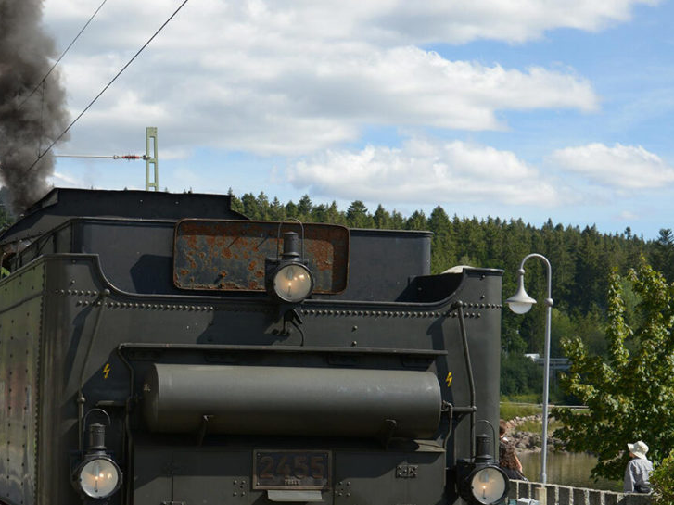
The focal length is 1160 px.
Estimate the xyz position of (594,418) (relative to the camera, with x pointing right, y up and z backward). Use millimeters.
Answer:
(5743, -3698, -25893)

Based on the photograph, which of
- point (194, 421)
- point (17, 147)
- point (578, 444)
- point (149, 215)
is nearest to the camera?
point (194, 421)

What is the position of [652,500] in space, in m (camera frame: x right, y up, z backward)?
(2.81, -2.22, -10.36)

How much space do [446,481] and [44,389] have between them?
262cm

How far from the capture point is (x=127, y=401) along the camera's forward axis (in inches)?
281

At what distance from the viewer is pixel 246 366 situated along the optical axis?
7.26 m

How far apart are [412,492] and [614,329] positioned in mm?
20913

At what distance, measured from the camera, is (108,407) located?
7147 millimetres

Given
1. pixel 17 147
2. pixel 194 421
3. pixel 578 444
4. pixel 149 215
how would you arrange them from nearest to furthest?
pixel 194 421
pixel 149 215
pixel 17 147
pixel 578 444

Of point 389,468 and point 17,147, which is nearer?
point 389,468

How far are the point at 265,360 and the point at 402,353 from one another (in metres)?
0.90

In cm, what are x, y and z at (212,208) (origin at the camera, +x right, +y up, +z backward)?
(-107, 38, -1000)

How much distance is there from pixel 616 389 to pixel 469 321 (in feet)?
64.5

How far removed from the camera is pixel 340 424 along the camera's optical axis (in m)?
7.14

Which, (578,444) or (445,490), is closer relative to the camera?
(445,490)

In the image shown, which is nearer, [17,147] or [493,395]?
[493,395]

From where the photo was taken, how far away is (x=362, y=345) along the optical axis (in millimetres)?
7637

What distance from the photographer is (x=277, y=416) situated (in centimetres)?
701

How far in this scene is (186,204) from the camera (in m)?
10.1

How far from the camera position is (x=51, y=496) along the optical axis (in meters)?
7.05

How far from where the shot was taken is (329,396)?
7.07 metres

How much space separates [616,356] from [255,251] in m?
20.7

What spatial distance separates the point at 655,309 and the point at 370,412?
22258 mm
